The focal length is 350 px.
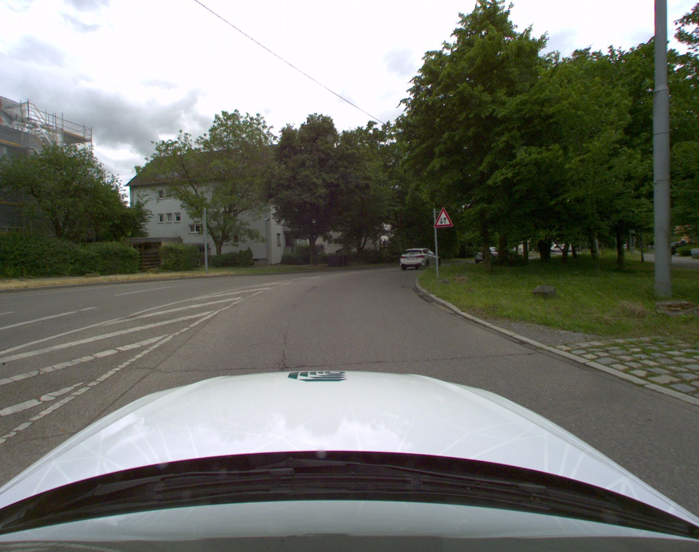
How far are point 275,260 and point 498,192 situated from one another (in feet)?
92.9

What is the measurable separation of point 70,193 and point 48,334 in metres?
22.0

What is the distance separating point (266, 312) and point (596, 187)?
10.6m

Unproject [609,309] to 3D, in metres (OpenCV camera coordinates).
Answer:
(4.69, 0.56, 7.08)

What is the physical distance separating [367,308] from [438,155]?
848cm

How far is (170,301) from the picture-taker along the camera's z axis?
8761 millimetres

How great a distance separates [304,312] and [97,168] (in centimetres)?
2133

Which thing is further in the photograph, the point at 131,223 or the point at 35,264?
the point at 131,223

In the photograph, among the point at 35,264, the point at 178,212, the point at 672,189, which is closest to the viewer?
the point at 672,189

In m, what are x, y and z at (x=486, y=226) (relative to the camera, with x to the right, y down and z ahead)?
(5.82, -2.16, 15.78)

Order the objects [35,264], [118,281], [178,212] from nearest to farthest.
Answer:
1. [118,281]
2. [35,264]
3. [178,212]

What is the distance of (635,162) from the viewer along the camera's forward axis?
424 inches

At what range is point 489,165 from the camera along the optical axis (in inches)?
507

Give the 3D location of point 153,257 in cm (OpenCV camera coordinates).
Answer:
(-1585, -143, 2657)

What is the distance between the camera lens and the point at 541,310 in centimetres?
720

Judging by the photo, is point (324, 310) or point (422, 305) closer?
point (324, 310)

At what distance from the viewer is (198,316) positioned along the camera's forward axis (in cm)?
707

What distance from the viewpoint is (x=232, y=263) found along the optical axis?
32.6 metres

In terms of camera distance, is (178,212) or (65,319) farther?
(178,212)

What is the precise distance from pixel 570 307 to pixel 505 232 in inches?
296

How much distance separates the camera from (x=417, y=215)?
3920 cm

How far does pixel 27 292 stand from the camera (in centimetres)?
1076

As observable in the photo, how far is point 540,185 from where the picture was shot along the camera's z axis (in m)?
14.4
